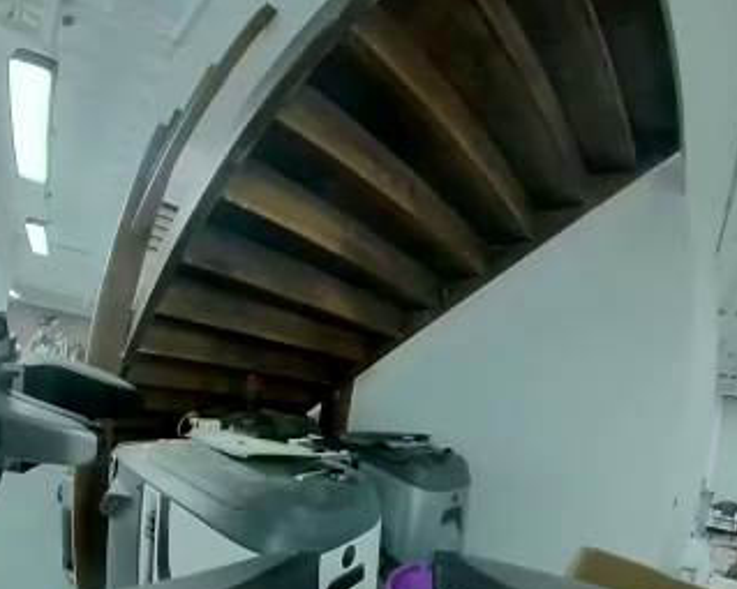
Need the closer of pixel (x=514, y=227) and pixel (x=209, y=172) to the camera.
pixel (x=209, y=172)
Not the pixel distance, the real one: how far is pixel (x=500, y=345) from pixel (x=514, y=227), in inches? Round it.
21 inches
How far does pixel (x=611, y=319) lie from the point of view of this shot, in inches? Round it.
49 inches
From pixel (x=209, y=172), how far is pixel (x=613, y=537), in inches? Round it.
74 inches
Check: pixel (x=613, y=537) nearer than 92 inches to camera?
yep
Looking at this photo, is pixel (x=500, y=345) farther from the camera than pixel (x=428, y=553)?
yep
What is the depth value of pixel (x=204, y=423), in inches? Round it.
37 inches
